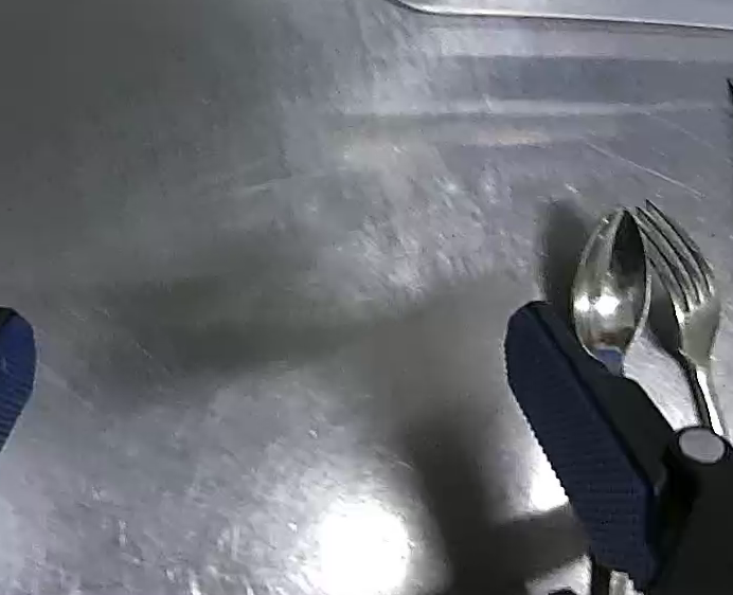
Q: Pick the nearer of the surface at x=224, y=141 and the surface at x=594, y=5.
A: the surface at x=224, y=141
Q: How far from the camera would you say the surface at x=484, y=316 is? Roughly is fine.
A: around 22 centimeters
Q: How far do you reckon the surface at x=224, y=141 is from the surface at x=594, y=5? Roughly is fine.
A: around 17 centimeters
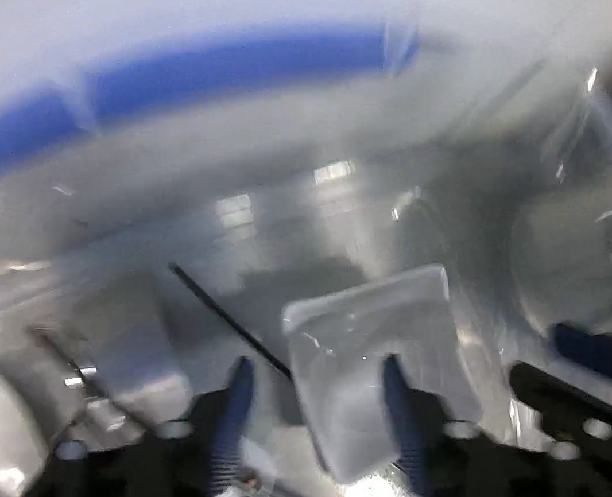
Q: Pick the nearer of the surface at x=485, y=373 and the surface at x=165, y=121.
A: the surface at x=165, y=121
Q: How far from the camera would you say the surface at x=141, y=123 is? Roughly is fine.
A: around 13 centimeters
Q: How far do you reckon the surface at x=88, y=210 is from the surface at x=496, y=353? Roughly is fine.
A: around 29 centimeters
